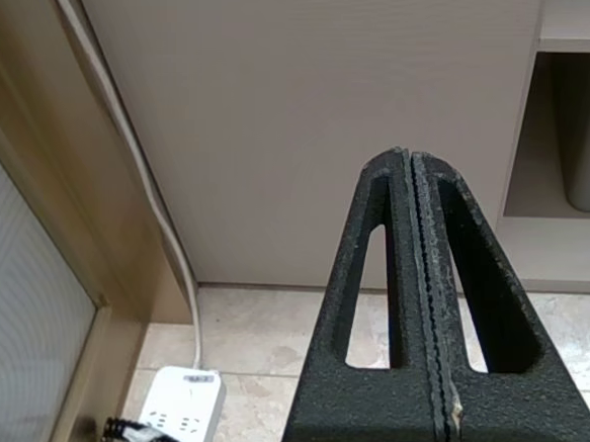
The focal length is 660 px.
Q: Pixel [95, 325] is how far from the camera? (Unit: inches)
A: ~34.3 inches.
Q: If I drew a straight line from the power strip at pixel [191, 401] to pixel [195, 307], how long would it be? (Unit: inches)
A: ~4.8 inches.
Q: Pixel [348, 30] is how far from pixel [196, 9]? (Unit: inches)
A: ~5.4 inches.
